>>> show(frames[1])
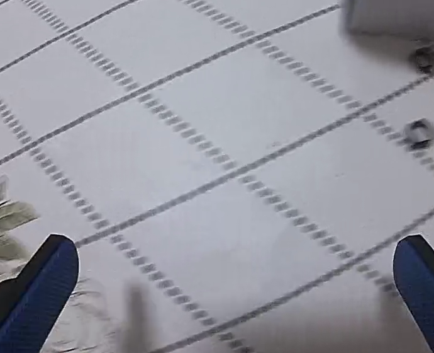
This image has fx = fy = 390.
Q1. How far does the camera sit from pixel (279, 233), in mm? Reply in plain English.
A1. It's about 159 mm away.

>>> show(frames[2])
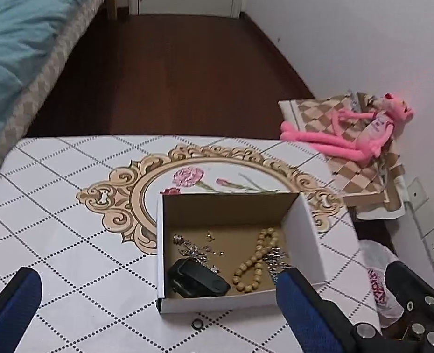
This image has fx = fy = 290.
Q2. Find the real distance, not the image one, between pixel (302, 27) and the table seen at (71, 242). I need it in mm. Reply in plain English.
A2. Best guess: 1536 mm.

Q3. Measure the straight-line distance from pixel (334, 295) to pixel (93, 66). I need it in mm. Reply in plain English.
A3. Looks like 1555 mm.

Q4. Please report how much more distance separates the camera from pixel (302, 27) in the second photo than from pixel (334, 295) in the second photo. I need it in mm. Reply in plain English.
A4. My estimate is 1032 mm.

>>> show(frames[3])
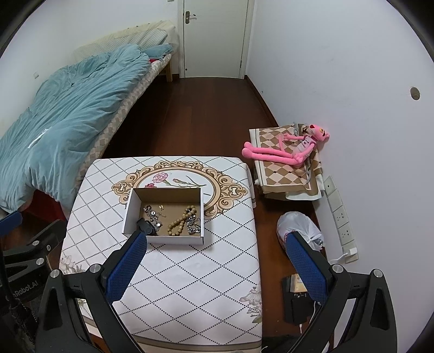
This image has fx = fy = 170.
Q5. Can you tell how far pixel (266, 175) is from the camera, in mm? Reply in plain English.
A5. Roughly 811 mm.

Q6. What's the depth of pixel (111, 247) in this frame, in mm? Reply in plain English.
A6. Roughly 352 mm from the viewpoint.

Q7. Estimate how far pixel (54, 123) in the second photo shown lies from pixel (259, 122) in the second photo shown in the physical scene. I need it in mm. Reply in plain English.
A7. approx 914 mm

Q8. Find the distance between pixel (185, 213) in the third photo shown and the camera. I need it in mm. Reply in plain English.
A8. Roughly 416 mm from the viewpoint.

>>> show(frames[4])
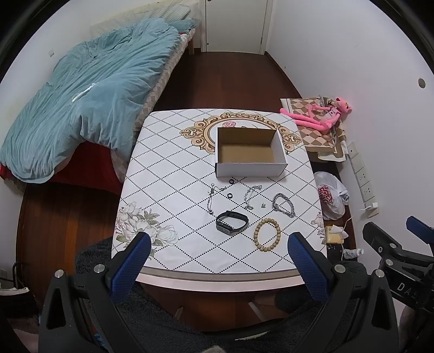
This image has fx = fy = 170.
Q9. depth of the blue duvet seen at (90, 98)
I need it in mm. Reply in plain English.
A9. Roughly 369 mm.

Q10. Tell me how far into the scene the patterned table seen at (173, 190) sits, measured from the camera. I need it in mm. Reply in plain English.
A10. It's about 426 mm away.

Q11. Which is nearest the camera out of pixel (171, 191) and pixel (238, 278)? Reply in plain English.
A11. Pixel (238, 278), it seems.

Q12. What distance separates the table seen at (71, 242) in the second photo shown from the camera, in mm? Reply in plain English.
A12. Estimated at 322 mm.

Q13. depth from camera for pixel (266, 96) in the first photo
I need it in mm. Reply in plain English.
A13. Roughly 174 mm from the viewpoint.

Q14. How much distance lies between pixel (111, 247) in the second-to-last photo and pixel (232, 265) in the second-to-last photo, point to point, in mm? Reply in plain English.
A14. Approximately 311 mm.

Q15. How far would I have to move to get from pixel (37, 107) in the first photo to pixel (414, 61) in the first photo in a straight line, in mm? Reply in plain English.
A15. My estimate is 197 mm.

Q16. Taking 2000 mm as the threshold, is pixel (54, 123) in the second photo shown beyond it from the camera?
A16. no

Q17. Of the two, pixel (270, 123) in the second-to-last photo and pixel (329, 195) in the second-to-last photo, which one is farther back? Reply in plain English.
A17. My answer is pixel (270, 123) in the second-to-last photo.

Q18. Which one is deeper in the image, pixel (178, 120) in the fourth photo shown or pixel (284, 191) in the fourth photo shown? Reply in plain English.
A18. I'd go with pixel (178, 120) in the fourth photo shown.

